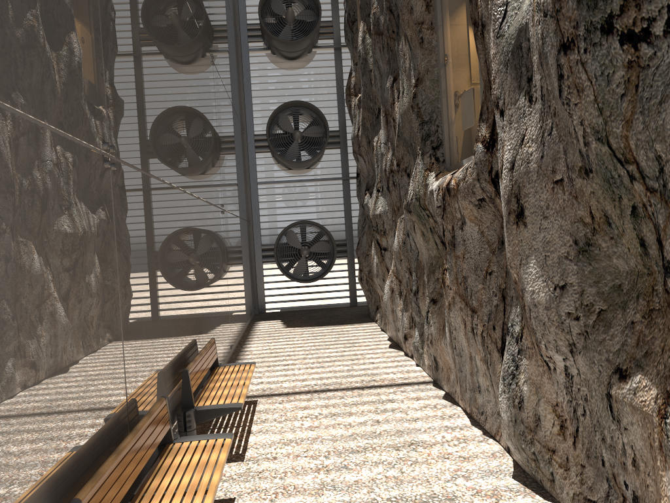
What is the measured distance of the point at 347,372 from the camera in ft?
27.1

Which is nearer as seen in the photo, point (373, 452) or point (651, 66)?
point (651, 66)

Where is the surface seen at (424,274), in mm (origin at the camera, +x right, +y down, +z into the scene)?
(1232, 311, 8002)

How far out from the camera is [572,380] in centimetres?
370

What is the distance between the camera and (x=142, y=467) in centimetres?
356

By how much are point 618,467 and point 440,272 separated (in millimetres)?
3880

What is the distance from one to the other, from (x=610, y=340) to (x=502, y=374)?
1308 mm

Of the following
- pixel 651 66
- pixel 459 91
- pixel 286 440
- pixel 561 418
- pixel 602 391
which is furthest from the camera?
pixel 459 91

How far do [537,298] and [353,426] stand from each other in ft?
9.07

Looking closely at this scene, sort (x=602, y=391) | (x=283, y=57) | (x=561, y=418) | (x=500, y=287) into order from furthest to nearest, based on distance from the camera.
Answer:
1. (x=283, y=57)
2. (x=500, y=287)
3. (x=561, y=418)
4. (x=602, y=391)

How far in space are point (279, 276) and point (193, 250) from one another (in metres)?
9.52

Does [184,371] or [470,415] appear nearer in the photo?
[184,371]

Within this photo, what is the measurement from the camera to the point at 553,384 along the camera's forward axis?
3.92 metres

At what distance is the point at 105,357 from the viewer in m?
3.47

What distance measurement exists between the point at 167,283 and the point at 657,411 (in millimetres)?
3983

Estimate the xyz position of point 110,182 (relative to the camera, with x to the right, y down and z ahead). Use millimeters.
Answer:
(-1469, -452, 3803)

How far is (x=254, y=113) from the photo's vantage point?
16120mm

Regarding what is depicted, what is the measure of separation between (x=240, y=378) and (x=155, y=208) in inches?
90.9

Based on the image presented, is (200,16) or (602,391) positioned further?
(200,16)

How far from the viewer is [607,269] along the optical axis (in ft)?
11.1

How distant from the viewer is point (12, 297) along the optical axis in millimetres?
2391

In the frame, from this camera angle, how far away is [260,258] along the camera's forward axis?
632 inches

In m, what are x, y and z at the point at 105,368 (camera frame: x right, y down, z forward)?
(-1.37, 0.70, 3.46)
